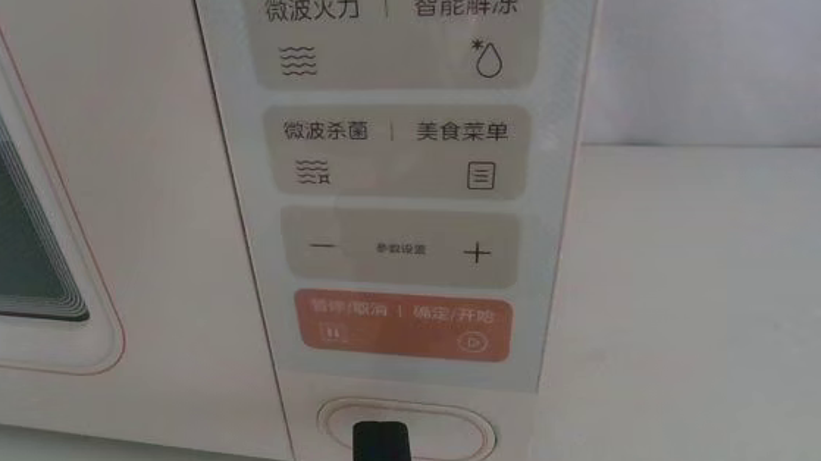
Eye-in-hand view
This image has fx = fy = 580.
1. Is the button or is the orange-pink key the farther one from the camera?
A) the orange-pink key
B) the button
B
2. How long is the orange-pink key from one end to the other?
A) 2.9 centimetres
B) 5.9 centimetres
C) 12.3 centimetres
B
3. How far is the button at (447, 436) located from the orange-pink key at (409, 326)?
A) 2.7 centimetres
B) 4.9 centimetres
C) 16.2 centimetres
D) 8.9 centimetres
B
